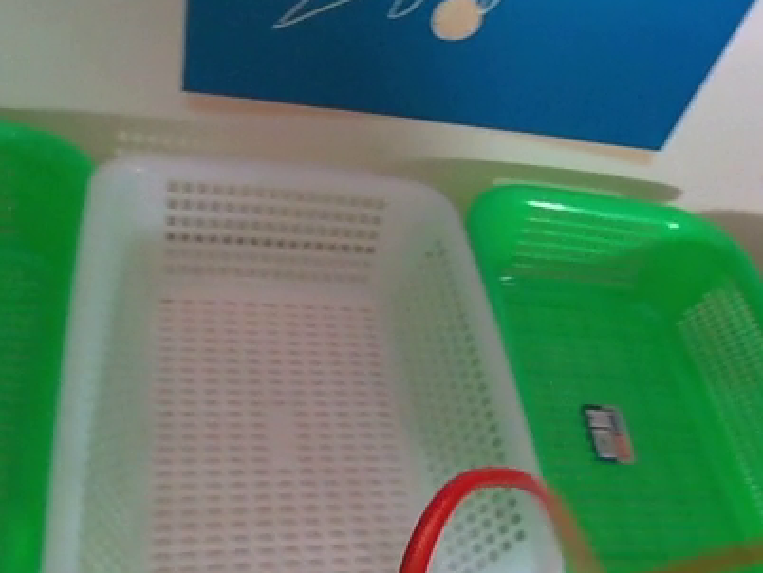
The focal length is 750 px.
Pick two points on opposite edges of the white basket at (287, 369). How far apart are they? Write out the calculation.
Actual span ≈ 26.4 cm
Edge pixels: (64, 401), (526, 437)
Span in pixels = √((526 - 64)² + (437 - 401)²) = 463 px
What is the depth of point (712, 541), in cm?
57.0
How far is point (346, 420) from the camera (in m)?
0.550
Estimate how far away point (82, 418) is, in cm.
39.2
